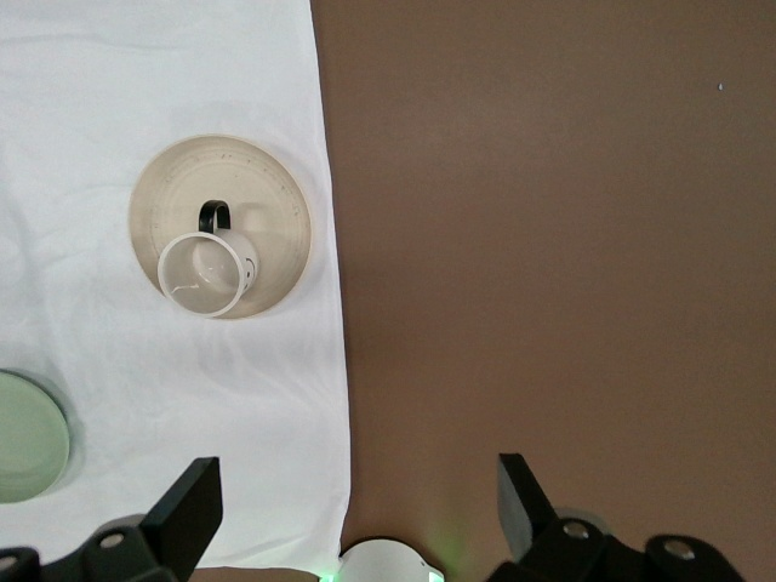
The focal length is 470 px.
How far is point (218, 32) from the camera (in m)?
0.542
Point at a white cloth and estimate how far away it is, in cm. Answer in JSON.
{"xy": [109, 81], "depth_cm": 55.6}
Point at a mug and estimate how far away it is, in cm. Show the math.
Location: (206, 269)
Endpoints: (176, 303), (238, 233)
Size in pixels = sqrt((238 - 176)**2 + (303 - 233)**2) = 94 px
True size ~ 10.8 cm
Distance from the camera = focal length * true size / size in pixels = 470 * 10.8 / 94 = 54.0 cm
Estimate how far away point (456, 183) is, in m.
0.578
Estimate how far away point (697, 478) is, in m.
0.661
